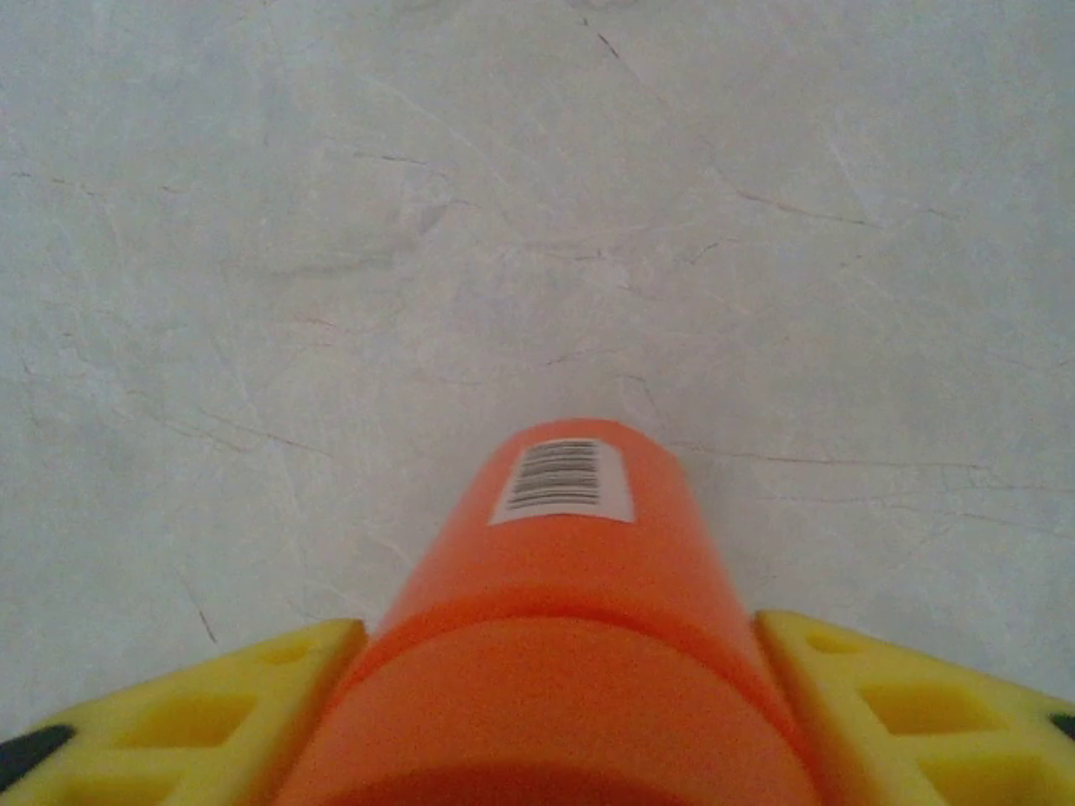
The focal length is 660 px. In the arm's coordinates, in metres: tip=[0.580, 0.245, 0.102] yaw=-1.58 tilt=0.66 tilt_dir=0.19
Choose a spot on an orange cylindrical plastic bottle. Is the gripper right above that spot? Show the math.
Orange cylindrical plastic bottle: at (563, 538)
Spot straight below the gripper: (540, 654)
Error right in the picture ≈ 0.006 m
Error up in the picture ≈ 0.016 m
Picture right, in the arm's axes = (cos(yaw), sin(yaw)) = (cos(-1.58), sin(-1.58)) = (-0.009, -1.000)
Picture up, in the arm's axes = (-sin(yaw), cos(yaw)) = (1.000, -0.009)
Move = error right × picture right + error up × picture up = 0.006 × (-0.009, -1.000) + 0.016 × (1.000, -0.009) = (0.016, -0.006) m
Goal = tip + move = (0.580, 0.245) + (0.016, -0.006) = (0.596, 0.239) m
Distance to move = √(0.016² + (-0.006)²) = 0.017 m
Lined up (within 0.02 m)? 0.017 < 0.02, so yes
